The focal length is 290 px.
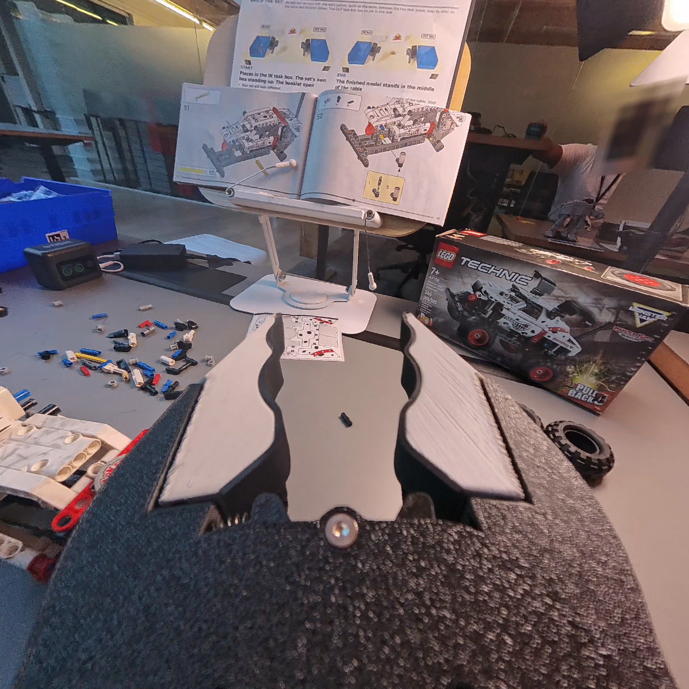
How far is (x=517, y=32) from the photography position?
2674mm

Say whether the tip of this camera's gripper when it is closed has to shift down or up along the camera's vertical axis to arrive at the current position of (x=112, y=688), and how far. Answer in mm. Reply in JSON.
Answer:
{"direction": "down", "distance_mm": 58}

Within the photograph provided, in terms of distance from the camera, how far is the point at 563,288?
1.053ft

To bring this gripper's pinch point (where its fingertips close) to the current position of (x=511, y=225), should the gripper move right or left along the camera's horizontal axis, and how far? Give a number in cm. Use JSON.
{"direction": "right", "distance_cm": 92.3}

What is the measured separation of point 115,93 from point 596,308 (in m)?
5.961

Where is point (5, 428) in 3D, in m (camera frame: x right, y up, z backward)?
(-0.190, -0.047, -0.162)

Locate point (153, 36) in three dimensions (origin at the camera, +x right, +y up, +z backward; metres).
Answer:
(-2.269, 3.660, -3.438)

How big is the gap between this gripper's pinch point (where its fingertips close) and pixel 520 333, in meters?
0.307

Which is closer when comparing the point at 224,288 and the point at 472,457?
the point at 472,457

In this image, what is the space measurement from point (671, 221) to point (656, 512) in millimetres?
379

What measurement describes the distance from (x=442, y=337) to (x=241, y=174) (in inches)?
14.52

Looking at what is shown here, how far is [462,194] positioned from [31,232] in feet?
5.853

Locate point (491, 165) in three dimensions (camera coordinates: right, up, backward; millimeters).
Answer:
(722, 875, -1416)

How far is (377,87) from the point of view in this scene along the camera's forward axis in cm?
34.9

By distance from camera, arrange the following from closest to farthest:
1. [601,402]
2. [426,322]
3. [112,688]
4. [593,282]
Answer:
[112,688]
[593,282]
[601,402]
[426,322]

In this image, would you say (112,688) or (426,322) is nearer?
(112,688)

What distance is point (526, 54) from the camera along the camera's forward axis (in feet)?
8.563

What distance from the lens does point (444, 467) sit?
0.067m

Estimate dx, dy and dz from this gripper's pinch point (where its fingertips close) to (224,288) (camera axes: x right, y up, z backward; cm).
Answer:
(-21.6, 8.6, -36.6)

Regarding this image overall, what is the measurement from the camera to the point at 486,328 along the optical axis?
39.3 cm

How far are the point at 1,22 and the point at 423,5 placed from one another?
689.9cm

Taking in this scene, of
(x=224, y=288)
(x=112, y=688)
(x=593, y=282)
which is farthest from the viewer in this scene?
(x=224, y=288)

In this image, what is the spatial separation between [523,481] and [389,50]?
46.9cm

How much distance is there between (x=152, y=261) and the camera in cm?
54.9

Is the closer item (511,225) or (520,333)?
(520,333)

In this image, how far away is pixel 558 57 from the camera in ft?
8.425

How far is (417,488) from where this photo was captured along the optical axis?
0.073 meters
